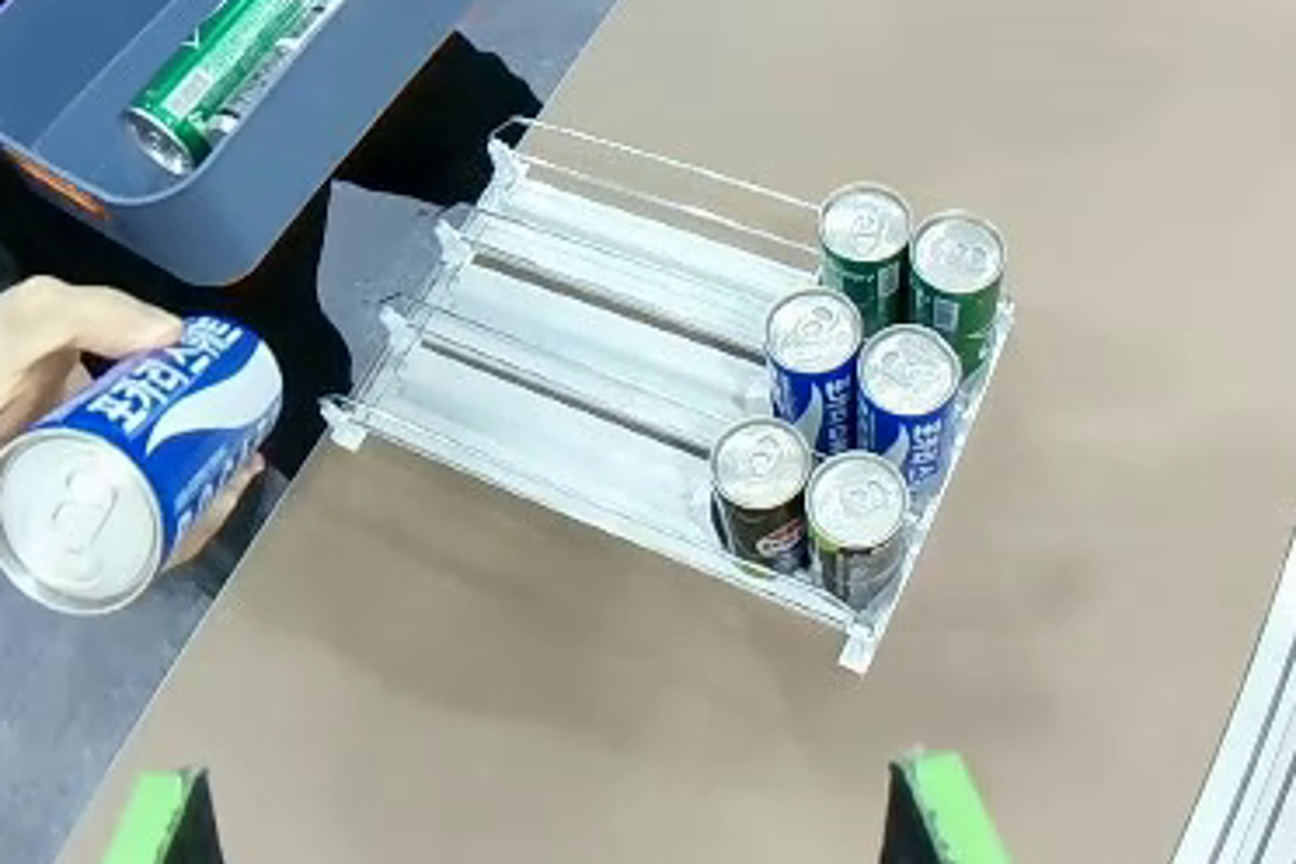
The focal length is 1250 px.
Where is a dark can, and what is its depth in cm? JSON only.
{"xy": [764, 458], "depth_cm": 63.2}
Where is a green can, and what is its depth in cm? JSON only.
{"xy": [956, 245], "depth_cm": 64.1}
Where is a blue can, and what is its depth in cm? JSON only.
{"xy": [816, 332], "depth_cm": 63.8}
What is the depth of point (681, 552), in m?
0.740
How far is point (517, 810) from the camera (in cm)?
70.2
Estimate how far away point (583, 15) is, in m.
2.189
